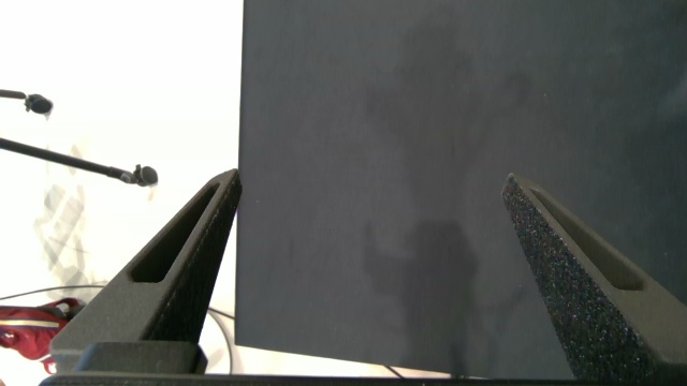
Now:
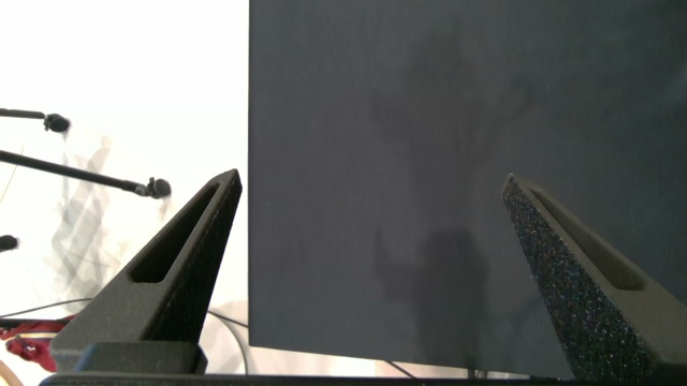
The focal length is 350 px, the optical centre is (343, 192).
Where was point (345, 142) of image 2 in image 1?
[338, 142]
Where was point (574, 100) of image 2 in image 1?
[571, 110]
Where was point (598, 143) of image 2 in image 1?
[592, 154]
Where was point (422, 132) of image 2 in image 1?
[417, 135]
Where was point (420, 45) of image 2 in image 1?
[418, 46]
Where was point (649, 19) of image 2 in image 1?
[649, 32]
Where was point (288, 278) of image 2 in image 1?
[276, 278]
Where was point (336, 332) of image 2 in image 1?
[324, 334]
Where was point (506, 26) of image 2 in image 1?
[506, 31]
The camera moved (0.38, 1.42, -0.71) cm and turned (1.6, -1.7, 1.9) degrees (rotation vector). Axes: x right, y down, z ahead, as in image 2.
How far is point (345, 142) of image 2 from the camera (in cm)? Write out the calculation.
Match in image 1: (338, 142)
Lens distortion: small
Corrected for the turn = (338, 142) rotated by (-1.6, 1.7, -1.9) degrees = (347, 152)
Shift in y = 152 - 142 = 10 px
Pixels from centre = 152 - 192 = -40 px
Depth = (focal length * move down - pixels from centre * move ahead) / shift = (350 * 1.42 - (-40) * (-0.71)) / 10 = (497 - 28.4) / 10 = 468.6 / 10 = 46.9 cm
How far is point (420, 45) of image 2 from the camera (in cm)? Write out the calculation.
Match in image 1: (418, 46)
Lens distortion: small
Corrected for the turn = (418, 46) rotated by (-1.6, 1.7, -1.9) degrees = (423, 54)
Shift in y = 54 - 45 = 9 px, too small to triangulate
Estimated depth: about 44.1 cm
